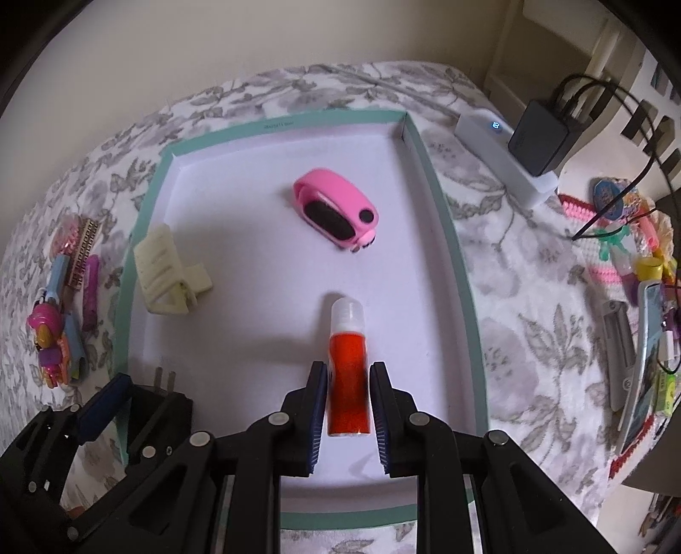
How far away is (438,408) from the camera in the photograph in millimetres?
144

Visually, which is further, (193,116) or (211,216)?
(193,116)

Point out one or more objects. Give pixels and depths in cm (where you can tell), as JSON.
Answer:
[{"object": "white power strip", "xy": [502, 148], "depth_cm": 18.0}, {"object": "pink fitness band", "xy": [335, 208]}, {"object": "glue stick", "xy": [349, 370], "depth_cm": 12.1}]

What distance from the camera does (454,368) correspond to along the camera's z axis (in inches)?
5.88

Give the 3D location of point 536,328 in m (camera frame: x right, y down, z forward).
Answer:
(0.144, 0.021, 0.158)

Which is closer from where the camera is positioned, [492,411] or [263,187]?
[492,411]

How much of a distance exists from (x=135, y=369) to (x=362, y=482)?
175mm

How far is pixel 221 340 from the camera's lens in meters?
0.157

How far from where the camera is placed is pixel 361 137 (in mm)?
209

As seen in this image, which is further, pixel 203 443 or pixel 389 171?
pixel 389 171

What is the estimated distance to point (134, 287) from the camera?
15.2 cm

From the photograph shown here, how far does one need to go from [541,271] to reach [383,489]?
201 mm

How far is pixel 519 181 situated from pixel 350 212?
17.5 centimetres

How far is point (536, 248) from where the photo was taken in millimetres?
178

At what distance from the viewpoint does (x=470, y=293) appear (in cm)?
13.6

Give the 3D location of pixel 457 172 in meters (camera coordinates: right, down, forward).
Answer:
(0.102, -0.115, 0.201)

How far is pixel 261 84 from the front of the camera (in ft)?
0.835

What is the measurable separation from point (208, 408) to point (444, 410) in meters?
0.151
